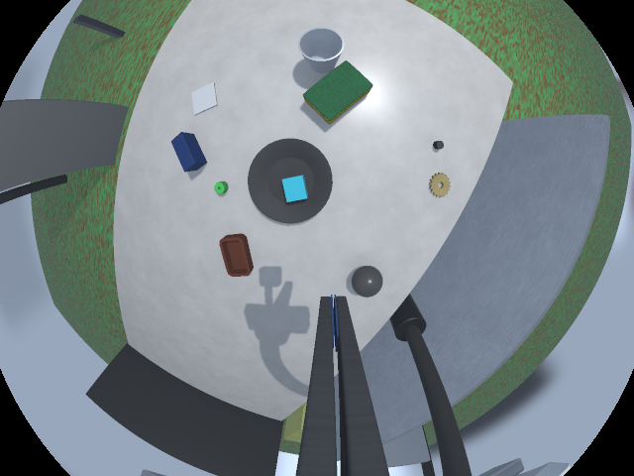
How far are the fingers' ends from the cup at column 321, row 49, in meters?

The gap is 0.435 m.

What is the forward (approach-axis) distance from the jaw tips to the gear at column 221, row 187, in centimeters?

30.6 cm from the fingertips.

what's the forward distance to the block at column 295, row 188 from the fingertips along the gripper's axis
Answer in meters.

0.294 m in the pointing direction.

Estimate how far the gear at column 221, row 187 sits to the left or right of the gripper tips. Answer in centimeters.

It's 20.8 cm left.

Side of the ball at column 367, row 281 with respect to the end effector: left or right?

From what I can see, right.

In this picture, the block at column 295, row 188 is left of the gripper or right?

Pretty sure it's left.

